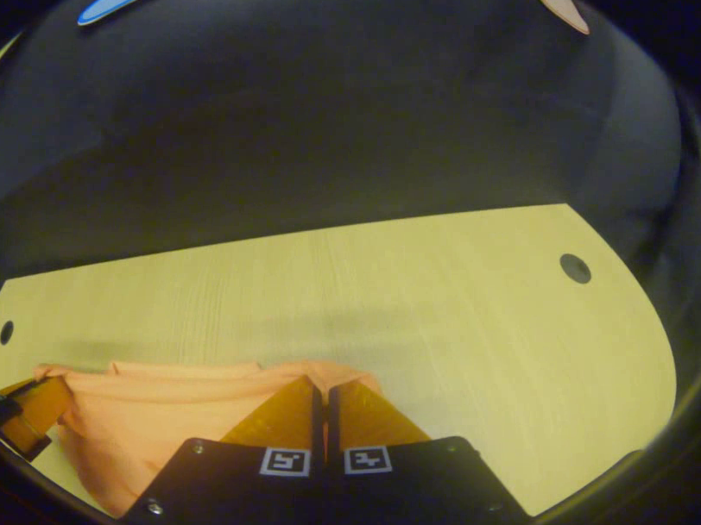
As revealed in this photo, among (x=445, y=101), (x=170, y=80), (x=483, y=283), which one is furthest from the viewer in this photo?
(x=483, y=283)

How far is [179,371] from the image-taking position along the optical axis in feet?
0.699

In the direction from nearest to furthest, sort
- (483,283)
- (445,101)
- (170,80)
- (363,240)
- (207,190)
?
(170,80) < (445,101) < (207,190) < (483,283) < (363,240)

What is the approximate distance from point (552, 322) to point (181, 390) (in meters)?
0.407

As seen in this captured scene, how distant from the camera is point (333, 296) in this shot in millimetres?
310

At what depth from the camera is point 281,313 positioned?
29.0 centimetres

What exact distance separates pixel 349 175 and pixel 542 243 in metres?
0.325

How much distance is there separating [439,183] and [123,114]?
1.246 feet

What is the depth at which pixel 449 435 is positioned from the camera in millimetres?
182

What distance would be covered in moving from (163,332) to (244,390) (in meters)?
0.141

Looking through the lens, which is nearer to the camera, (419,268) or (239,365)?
(239,365)

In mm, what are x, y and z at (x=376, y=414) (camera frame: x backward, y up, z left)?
(-99, -71, -13)

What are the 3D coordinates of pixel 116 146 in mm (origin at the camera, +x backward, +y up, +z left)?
(-183, 137, 237)

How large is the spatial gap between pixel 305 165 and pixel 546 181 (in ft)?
1.291

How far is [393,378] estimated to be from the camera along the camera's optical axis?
0.760 ft

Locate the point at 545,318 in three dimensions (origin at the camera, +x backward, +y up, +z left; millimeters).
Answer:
(-266, -76, -236)

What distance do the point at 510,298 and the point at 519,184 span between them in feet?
0.703

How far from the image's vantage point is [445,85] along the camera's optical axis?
21.8 cm

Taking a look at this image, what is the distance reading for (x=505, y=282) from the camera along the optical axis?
313mm

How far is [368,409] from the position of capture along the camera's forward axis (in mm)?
103

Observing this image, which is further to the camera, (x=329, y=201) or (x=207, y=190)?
(x=329, y=201)

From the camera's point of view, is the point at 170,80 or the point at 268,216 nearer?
the point at 170,80

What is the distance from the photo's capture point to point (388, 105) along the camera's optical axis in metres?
0.232
